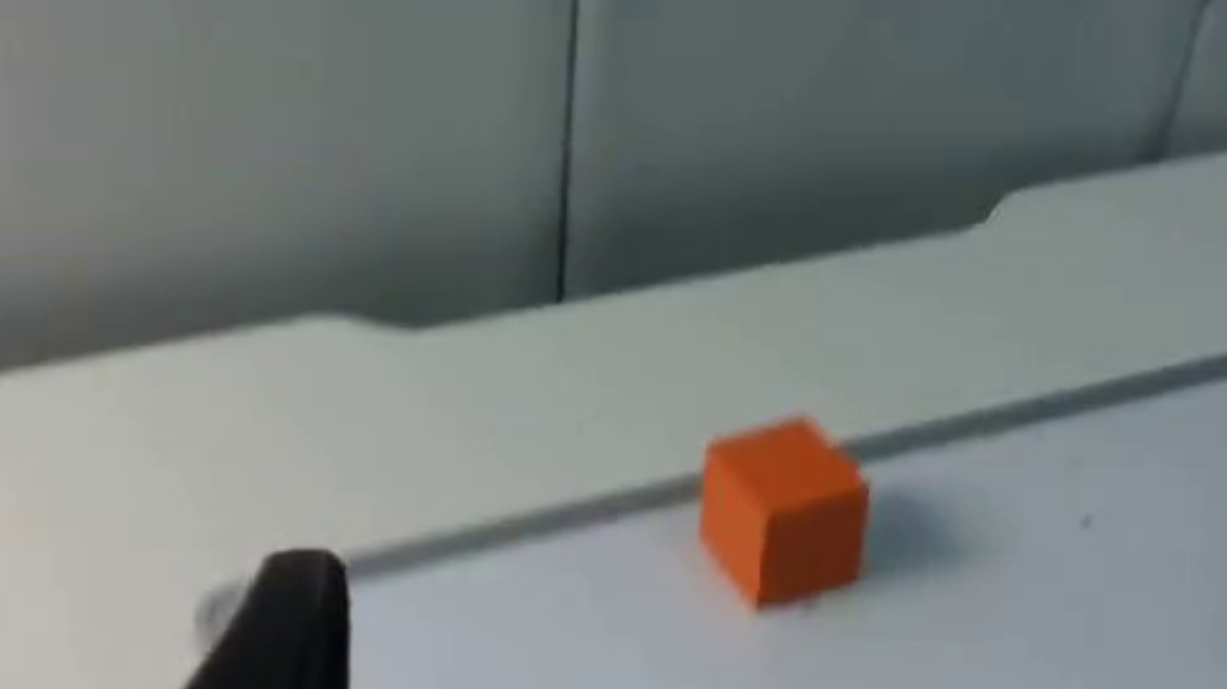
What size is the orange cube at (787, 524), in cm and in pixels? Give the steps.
Real span: about 4.8 cm
Endpoints: (762, 430), (807, 597)
Span in the image = sqrt((807 - 762)^2 + (597 - 430)^2) = 173 px
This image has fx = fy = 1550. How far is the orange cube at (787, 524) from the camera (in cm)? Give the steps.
Distance = focal length * real span / span in the image = 1550 * 4.8 / 173 = 43.0 cm
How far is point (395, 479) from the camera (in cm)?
49.5
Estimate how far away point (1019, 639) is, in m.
0.43
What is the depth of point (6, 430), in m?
0.52
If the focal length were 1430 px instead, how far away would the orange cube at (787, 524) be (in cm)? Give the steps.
Distance = focal length * real span / span in the image = 1430 * 4.8 / 173 = 39.7 cm
